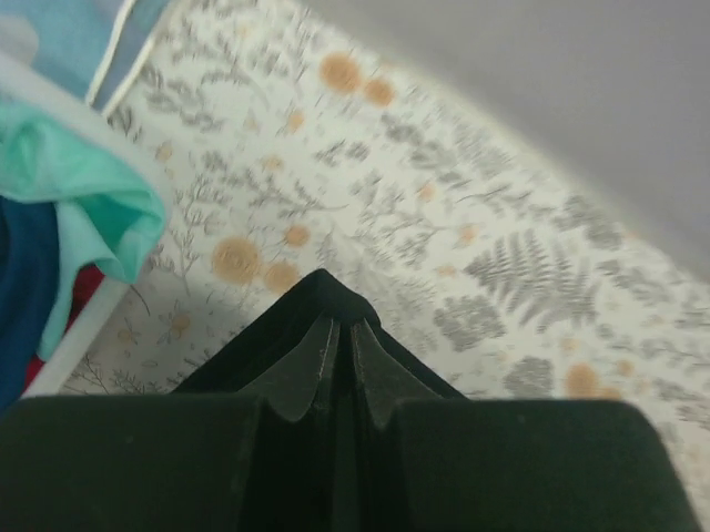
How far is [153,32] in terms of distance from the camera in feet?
1.17

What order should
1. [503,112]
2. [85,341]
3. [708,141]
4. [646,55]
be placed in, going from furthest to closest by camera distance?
[503,112]
[708,141]
[646,55]
[85,341]

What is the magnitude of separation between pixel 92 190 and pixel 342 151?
0.730 feet

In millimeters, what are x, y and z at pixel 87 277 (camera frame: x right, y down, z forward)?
(-151, 4, 251)

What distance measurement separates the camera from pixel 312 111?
396mm

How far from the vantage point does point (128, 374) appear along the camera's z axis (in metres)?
0.33

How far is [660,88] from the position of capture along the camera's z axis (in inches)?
13.77

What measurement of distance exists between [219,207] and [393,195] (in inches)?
6.18

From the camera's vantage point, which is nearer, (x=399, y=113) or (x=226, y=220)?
(x=226, y=220)

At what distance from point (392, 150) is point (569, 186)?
0.667 feet

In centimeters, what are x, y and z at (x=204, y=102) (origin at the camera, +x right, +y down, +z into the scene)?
(-12.2, -14.4, 37.1)

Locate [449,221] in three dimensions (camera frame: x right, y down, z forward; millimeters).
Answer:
(100, -47, 419)

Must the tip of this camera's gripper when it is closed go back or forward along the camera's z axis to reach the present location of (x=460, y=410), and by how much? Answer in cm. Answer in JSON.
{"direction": "back", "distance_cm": 11.6}

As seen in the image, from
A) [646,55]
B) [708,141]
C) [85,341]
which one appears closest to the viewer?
[85,341]

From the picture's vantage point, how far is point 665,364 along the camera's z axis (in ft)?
1.53

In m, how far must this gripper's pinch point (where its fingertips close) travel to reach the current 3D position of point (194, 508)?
0.12

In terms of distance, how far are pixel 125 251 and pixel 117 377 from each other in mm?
141

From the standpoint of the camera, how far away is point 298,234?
379 mm

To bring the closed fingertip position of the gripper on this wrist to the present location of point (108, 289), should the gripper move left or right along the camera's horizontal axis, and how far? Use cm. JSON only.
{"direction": "left", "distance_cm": 13.2}

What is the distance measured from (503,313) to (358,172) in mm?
194

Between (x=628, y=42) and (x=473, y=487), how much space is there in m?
0.41

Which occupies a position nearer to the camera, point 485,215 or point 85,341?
point 85,341

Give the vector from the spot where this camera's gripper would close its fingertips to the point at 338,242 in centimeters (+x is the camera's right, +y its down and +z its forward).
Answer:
(-0.5, -4.3, 23.8)

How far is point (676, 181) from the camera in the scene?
42.7 cm

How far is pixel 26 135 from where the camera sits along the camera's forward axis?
0.23 m

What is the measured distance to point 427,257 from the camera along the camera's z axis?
0.41 m

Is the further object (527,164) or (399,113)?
(527,164)
